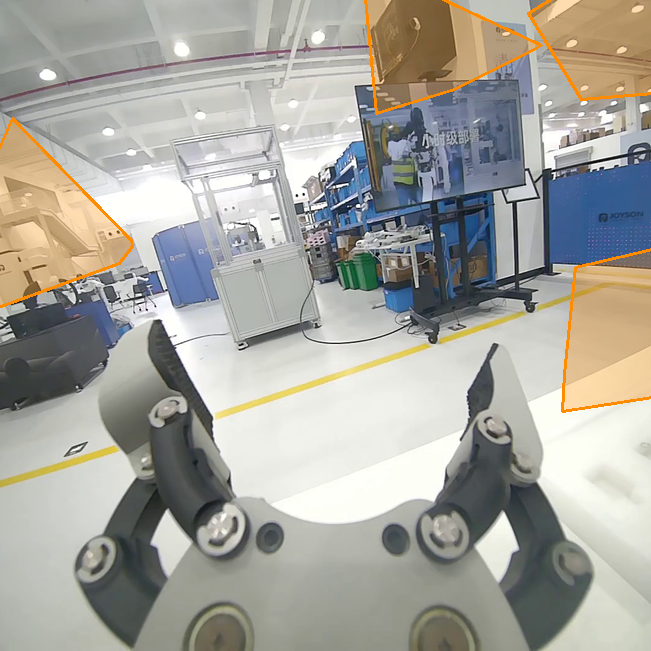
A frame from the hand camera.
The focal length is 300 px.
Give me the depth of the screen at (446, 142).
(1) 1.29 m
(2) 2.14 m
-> 2
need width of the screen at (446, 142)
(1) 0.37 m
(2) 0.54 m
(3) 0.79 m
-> 3
